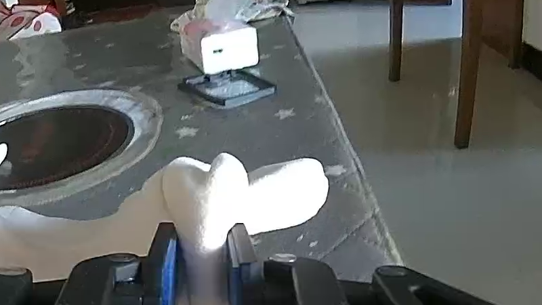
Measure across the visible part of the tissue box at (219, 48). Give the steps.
Real span: about 7.2 cm
Opposite edges: (219, 21), (219, 72)
Span in pixels = 72 - 21 = 51 px
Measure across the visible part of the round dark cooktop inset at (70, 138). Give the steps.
Real span: about 15.8 cm
Opposite edges: (5, 158), (131, 120)
Span in pixels = sqrt((131 - 5)^2 + (158 - 120)^2) = 132 px
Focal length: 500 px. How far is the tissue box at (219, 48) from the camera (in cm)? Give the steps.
Distance from the camera = focal length * real span / span in pixels = 500 * 7.2 / 51 = 70.6 cm
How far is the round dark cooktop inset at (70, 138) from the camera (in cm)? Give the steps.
Distance from the camera = focal length * real span / span in pixels = 500 * 15.8 / 132 = 59.8 cm
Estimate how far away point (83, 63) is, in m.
0.855
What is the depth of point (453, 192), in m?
1.461
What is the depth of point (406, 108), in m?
2.050
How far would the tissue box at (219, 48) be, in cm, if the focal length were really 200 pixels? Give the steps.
Distance from the camera = focal length * real span / span in pixels = 200 * 7.2 / 51 = 28.2 cm
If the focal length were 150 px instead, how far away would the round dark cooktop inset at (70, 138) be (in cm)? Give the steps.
Distance from the camera = focal length * real span / span in pixels = 150 * 15.8 / 132 = 18.0 cm
